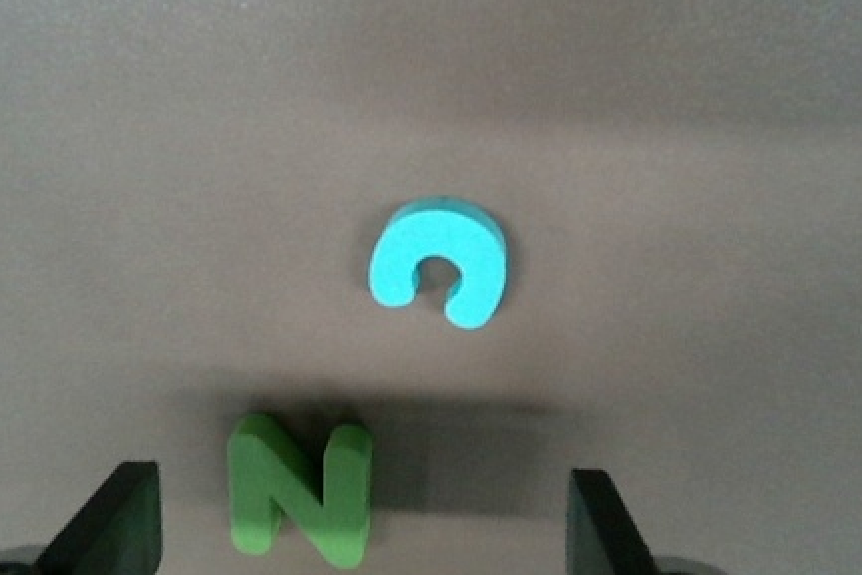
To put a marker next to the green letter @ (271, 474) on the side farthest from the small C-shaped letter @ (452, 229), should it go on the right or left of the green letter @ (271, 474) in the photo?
Left
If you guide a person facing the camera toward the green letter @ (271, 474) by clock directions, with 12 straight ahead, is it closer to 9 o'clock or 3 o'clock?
3 o'clock
